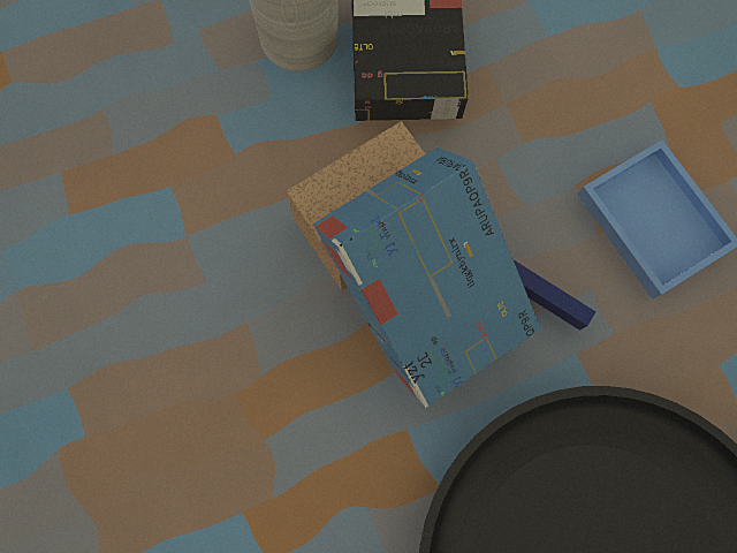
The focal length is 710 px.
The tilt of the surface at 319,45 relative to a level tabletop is 89°.
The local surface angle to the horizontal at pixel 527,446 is 24°.
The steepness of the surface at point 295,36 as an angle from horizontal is 89°.
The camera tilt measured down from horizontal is 76°.
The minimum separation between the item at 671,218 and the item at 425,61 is 8 cm.
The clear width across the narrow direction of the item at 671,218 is 5 cm.
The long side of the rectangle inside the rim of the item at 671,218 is 6 cm.
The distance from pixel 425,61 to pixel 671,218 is 16 cm.
